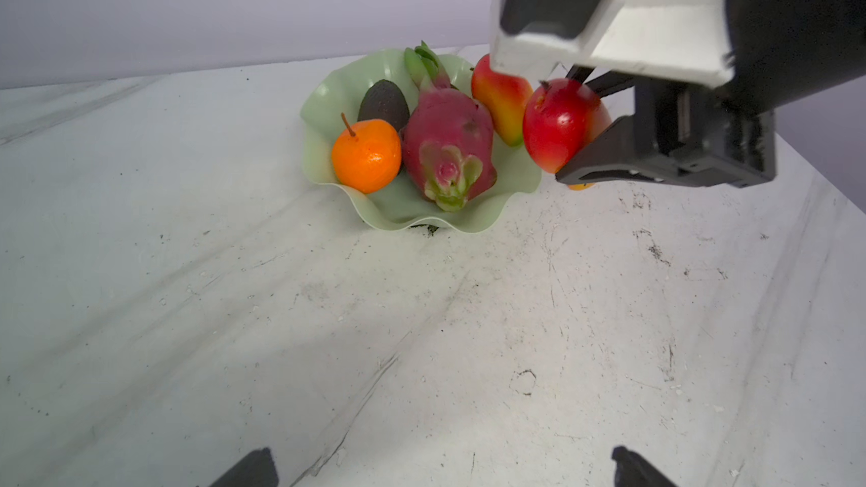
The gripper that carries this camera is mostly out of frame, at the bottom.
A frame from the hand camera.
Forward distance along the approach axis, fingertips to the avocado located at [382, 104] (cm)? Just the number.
30.4
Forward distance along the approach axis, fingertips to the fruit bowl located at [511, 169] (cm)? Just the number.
28.6
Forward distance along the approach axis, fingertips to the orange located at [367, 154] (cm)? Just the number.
22.8
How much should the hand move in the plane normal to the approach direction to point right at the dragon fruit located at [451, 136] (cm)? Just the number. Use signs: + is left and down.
(-0.6, -5.8)
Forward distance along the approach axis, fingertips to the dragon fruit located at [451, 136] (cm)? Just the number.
24.2
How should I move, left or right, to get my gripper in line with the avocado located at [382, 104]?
left
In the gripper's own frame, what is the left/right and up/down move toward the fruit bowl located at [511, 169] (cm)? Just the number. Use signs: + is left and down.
(-6.7, -2.5)
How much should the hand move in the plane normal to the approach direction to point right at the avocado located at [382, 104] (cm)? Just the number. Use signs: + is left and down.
(5.8, -8.0)
